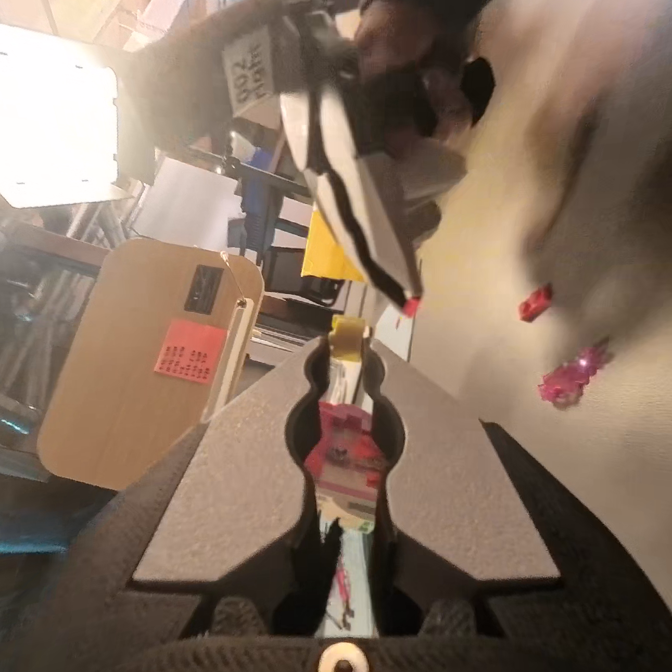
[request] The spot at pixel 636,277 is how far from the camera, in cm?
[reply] Its depth is about 13.8 centimeters.
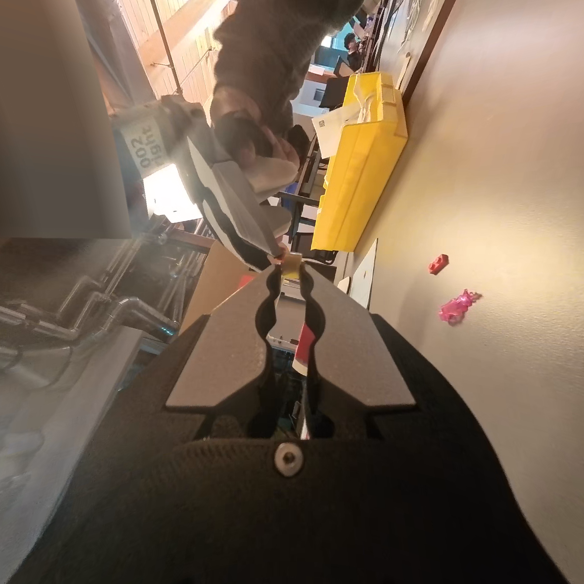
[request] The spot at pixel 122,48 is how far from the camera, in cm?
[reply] Its depth is about 191.6 centimeters.
